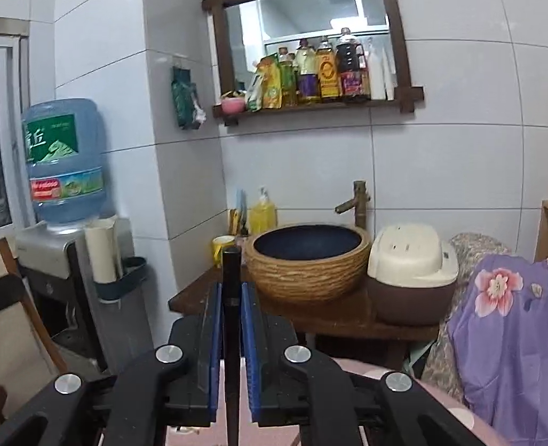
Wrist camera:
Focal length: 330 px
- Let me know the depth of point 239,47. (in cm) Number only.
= 115.1
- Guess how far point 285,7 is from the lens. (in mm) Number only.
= 1045
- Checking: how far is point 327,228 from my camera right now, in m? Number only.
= 1.133
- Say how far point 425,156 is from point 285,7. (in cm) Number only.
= 74.7
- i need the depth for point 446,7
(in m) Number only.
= 0.854
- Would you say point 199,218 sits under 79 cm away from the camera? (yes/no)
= No
